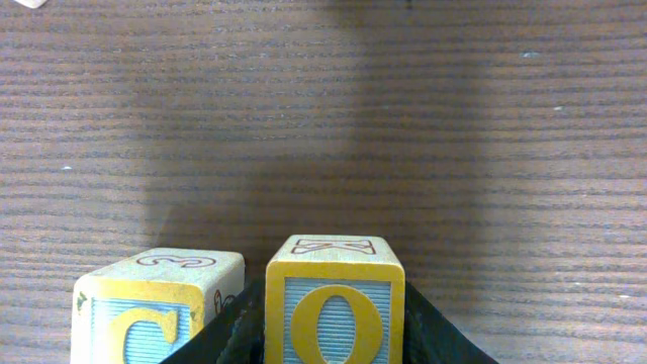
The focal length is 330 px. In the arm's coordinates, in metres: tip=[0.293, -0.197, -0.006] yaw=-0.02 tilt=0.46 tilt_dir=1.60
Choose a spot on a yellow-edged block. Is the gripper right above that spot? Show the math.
Yellow-edged block: pixel (336, 274)
Spot straight below the gripper: (322, 298)
Gap right in the picture ≈ 0.004 m
Gap up in the picture ≈ 0.014 m
Picture right, in the arm's axes = (cos(yaw), sin(yaw)) = (cos(-0.02), sin(-0.02)) = (1.000, -0.020)
Picture up, in the arm's axes = (-sin(yaw), cos(yaw)) = (0.020, 1.000)
Move = gap right × picture right + gap up × picture up = 0.004 × (1.000, -0.020) + 0.014 × (0.020, 1.000) = (0.004, 0.014) m
Goal = tip + move = (0.293, -0.197) + (0.004, 0.014) = (0.297, -0.183) m
Distance to move = √(0.004² + 0.014²) = 0.015 m
Lined up (within 0.02 m)? 0.015 < 0.02, so yes
